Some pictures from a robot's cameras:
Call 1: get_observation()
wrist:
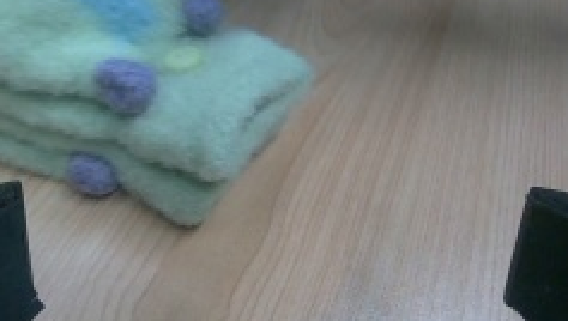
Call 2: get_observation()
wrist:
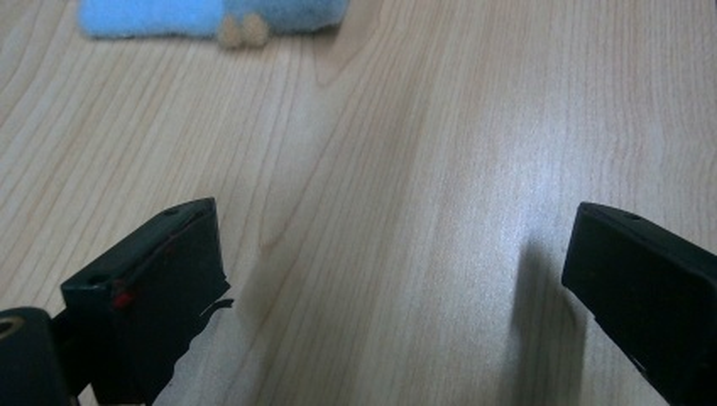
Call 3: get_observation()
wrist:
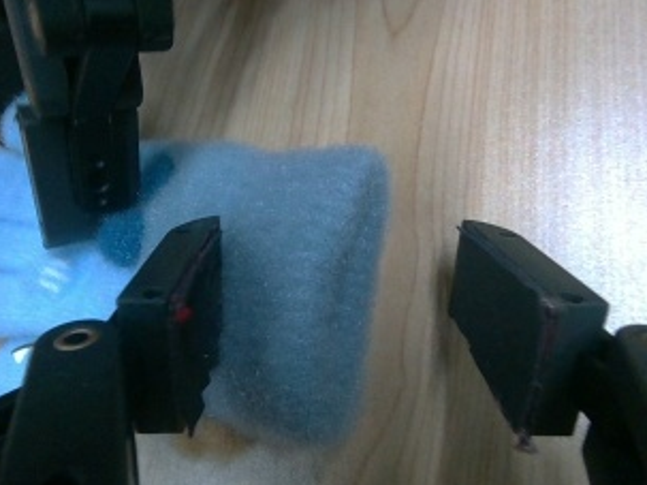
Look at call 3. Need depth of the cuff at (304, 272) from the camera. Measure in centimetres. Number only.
8.7
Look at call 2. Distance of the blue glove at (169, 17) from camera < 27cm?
Yes
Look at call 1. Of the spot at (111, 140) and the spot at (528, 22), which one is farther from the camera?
spot at (528, 22)
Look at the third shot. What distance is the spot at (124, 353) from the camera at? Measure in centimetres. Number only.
6.5
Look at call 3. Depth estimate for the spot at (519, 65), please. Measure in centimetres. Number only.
12.7
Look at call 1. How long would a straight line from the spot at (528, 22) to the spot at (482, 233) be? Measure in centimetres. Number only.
15.7
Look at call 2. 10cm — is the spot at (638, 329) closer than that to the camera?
Yes
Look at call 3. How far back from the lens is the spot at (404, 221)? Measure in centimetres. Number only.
12.0
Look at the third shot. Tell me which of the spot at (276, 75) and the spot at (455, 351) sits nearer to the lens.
spot at (455, 351)
